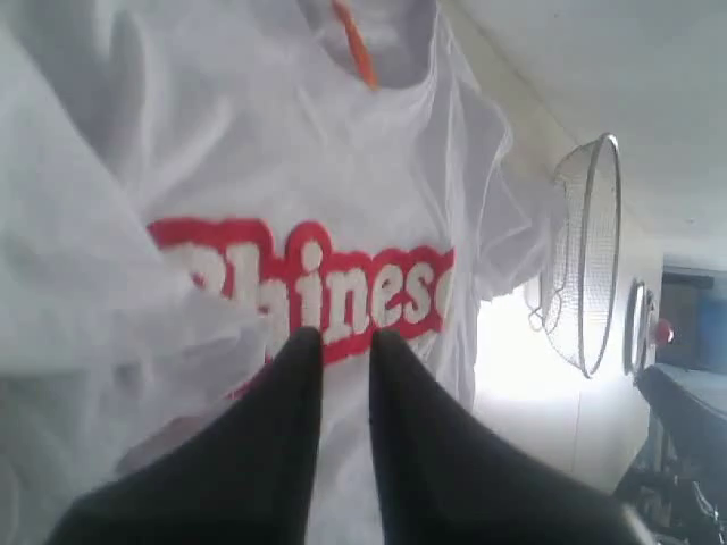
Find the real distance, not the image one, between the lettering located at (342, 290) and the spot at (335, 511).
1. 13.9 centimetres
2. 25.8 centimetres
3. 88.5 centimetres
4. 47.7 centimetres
1
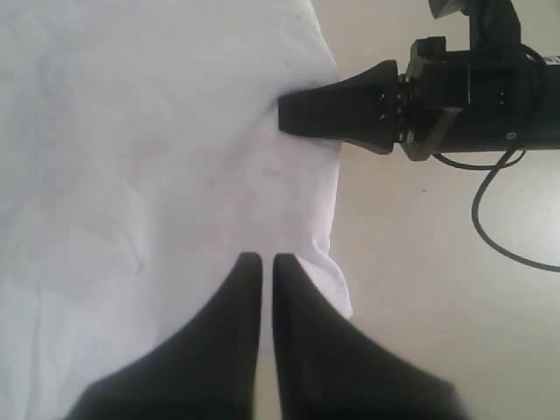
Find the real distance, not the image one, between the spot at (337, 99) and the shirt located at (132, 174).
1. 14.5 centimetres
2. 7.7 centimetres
1
